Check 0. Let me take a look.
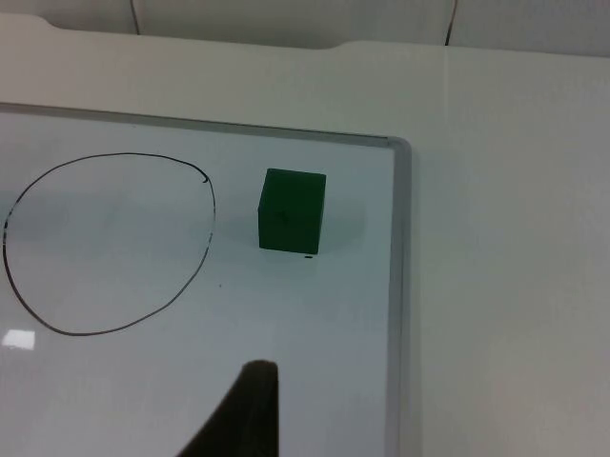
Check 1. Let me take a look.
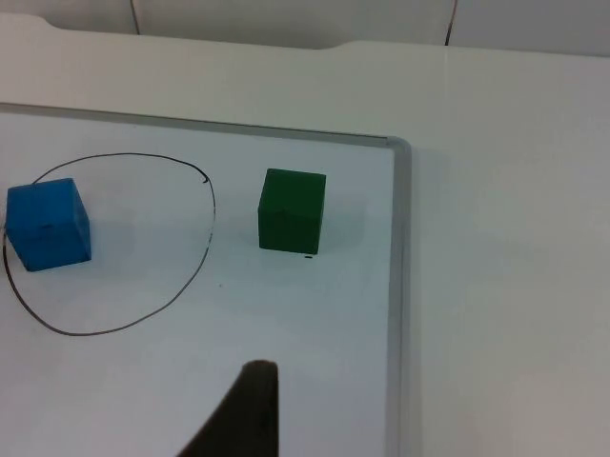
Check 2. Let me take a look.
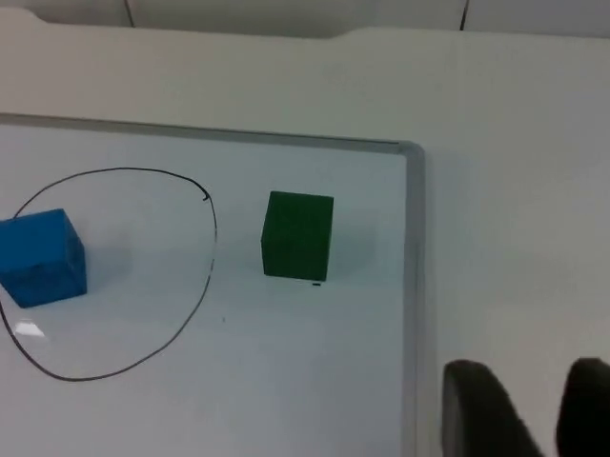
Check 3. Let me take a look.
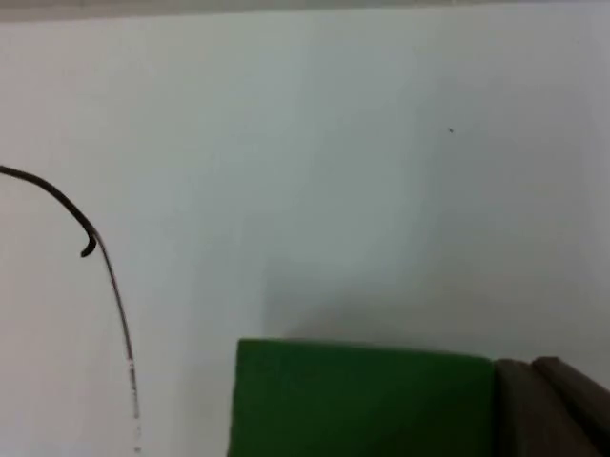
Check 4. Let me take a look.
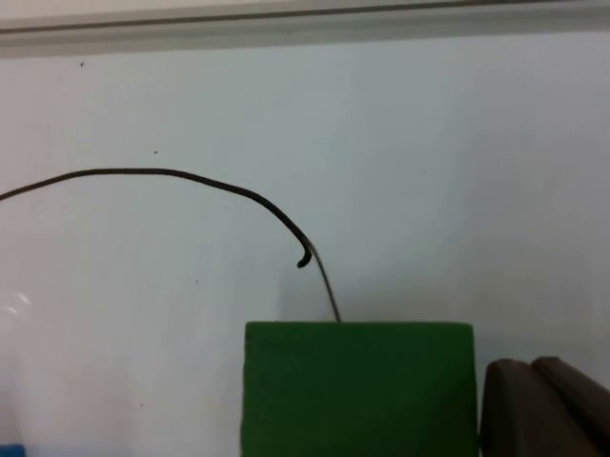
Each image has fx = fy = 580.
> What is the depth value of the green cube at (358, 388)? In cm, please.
~11.0 centimetres
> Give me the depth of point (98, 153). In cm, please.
~21.3 centimetres
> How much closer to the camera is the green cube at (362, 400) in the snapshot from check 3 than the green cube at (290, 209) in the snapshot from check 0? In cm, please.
33.5 centimetres
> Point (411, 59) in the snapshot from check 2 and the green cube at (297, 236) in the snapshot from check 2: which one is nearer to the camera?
The green cube at (297, 236) in the snapshot from check 2
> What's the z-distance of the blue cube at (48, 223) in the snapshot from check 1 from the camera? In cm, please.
~43.2 centimetres
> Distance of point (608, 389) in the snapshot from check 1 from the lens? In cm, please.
~40.4 centimetres
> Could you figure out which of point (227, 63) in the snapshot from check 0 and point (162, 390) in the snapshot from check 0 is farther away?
Point (227, 63) in the snapshot from check 0
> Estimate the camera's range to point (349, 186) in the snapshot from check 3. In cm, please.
~17.2 centimetres
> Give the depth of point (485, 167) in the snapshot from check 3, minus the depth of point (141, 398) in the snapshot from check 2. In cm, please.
-23.0 centimetres
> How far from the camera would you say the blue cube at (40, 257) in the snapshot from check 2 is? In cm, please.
~40.9 centimetres
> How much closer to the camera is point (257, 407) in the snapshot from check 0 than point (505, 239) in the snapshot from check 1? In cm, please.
40.2 centimetres
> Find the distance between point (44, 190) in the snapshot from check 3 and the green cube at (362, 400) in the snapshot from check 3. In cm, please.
~12.7 centimetres
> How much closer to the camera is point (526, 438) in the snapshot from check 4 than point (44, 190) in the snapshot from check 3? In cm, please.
9.8 centimetres
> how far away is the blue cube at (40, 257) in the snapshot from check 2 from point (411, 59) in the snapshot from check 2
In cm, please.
~42.4 centimetres
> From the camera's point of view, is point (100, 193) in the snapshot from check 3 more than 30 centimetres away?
No
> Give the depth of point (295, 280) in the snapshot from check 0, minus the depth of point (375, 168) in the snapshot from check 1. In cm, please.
-9.1 centimetres
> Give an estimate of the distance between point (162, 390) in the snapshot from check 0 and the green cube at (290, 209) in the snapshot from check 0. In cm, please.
~16.1 centimetres
